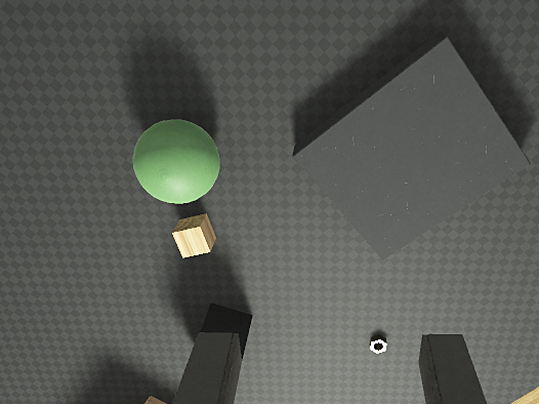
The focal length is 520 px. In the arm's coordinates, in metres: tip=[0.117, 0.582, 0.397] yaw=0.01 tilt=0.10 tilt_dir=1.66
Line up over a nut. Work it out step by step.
Nut: at (378, 347)
Going straight down, the gripper lands at: (334, 83)
Gap right in the image: about 0.048 m
Gap up in the image: about -0.268 m
Image right, in the arm's axes = (cos(yaw), sin(yaw)) = (cos(0.01), sin(0.01)) = (1.000, 0.010)
Image up, in the arm's axes = (-sin(yaw), cos(yaw)) = (-0.010, 1.000)
Move = gap right * image right + gap up * image up = 0.048 * (1.000, 0.010) + (-0.268) * (-0.010, 1.000) = (0.051, -0.268) m
Target = tip + move = (0.117, 0.582) + (0.051, -0.268) = (0.168, 0.314) m
Length of the move = sqrt(0.051^2 + (-0.268)^2) = 0.273 m
Lined up already (within 0.02 m)? 0.273 >= 0.02, so no
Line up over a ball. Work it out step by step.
Ball: at (176, 161)
Going straight down, the gripper lands at: (334, 83)
Gap right in the image: about -0.116 m
Gap up in the image: about -0.044 m
Image right, in the arm's axes = (cos(yaw), sin(yaw)) = (cos(0.01), sin(0.01)) = (1.000, 0.010)
Image up, in the arm's axes = (-sin(yaw), cos(yaw)) = (-0.010, 1.000)
Move = gap right * image right + gap up * image up = -0.116 * (1.000, 0.010) + (-0.044) * (-0.010, 1.000) = (-0.116, -0.045) m
Target = tip + move = (0.117, 0.582) + (-0.116, -0.045) = (0.001, 0.537) m
Length of the move = sqrt((-0.116)^2 + (-0.045)^2) = 0.124 m
Lined up already (within 0.02 m)? 0.124 >= 0.02, so no
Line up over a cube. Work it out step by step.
Cube: at (194, 235)
Going straight down, the gripper lands at: (334, 83)
Gap right in the image: about -0.122 m
Gap up in the image: about -0.127 m
Image right, in the arm's axes = (cos(yaw), sin(yaw)) = (cos(0.01), sin(0.01)) = (1.000, 0.010)
Image up, in the arm's axes = (-sin(yaw), cos(yaw)) = (-0.010, 1.000)
Move = gap right * image right + gap up * image up = -0.122 * (1.000, 0.010) + (-0.127) * (-0.010, 1.000) = (-0.121, -0.128) m
Target = tip + move = (0.117, 0.582) + (-0.121, -0.128) = (-0.004, 0.454) m
Length of the move = sqrt((-0.121)^2 + (-0.128)^2) = 0.176 m
Lined up already (within 0.02 m)? 0.176 >= 0.02, so no
